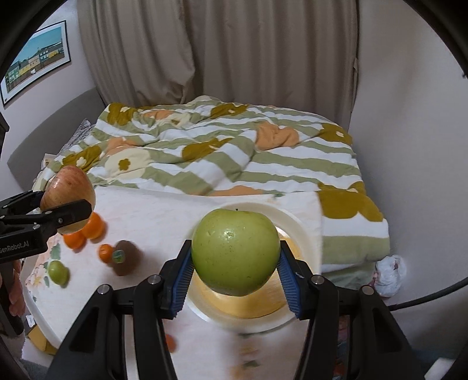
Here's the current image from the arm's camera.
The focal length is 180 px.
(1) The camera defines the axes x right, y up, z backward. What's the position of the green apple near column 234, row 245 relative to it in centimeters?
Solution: [0.0, -2.4, -9.0]
